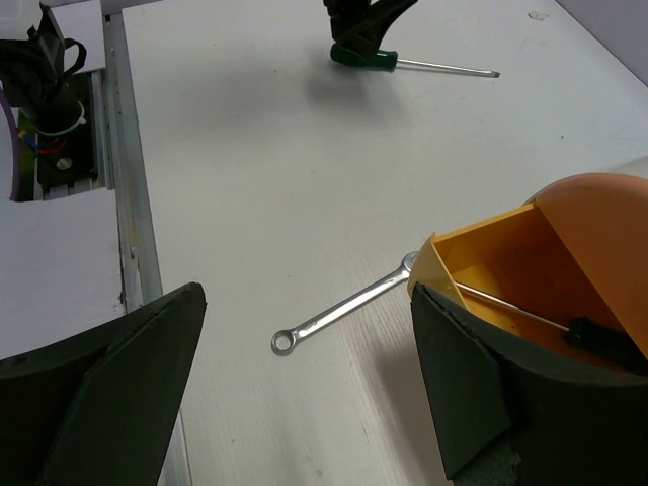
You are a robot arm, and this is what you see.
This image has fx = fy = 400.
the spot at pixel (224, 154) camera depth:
20 inches.
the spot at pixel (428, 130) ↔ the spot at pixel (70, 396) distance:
21 inches.
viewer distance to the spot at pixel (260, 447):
14 inches.
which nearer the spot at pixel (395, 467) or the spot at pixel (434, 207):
The spot at pixel (395, 467).
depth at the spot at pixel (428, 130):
21 inches.
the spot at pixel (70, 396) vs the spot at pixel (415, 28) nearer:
The spot at pixel (70, 396).
